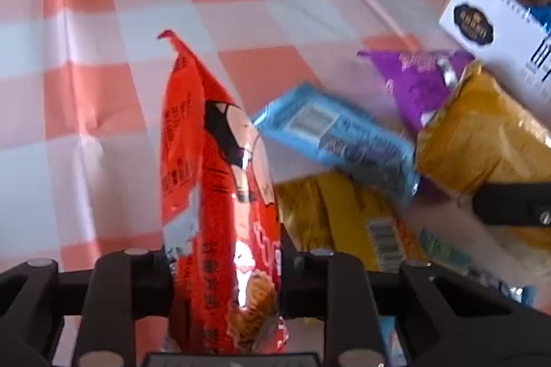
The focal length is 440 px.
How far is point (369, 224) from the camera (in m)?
0.186
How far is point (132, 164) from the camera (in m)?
0.209
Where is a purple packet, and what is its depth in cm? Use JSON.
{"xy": [419, 79], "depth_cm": 24.2}
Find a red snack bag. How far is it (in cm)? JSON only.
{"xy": [218, 196], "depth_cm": 9.7}
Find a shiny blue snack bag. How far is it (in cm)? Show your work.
Location: (333, 132)
Endpoints: (272, 101), (418, 175)
Apparent size = sqrt((418 - 272)**2 + (175 - 101)**2) = 164 px
Real size ~ 8.5 cm
Distance from the camera = focal length * real size / apparent size = 440 * 8.5 / 164 = 22.8 cm
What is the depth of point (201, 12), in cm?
30.3
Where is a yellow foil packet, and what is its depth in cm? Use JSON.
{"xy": [481, 138], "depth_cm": 16.3}
